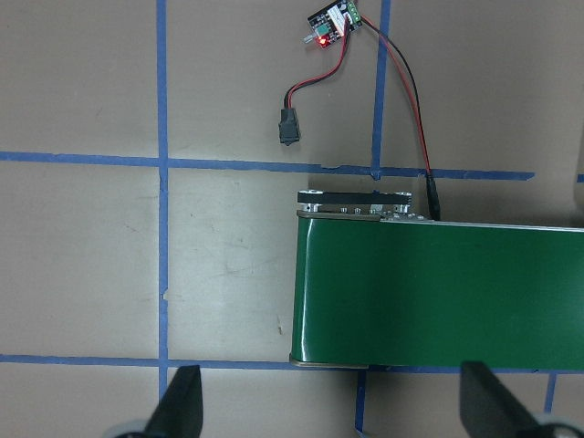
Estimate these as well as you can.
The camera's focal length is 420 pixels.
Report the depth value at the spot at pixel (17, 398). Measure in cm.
51.0 centimetres.
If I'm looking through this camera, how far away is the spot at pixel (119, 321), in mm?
500 millimetres.
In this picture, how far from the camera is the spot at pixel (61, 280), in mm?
490 millimetres.
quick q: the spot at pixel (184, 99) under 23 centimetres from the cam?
No.
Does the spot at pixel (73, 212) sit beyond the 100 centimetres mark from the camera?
No.
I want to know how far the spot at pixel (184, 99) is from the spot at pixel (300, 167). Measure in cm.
14.7 centimetres.
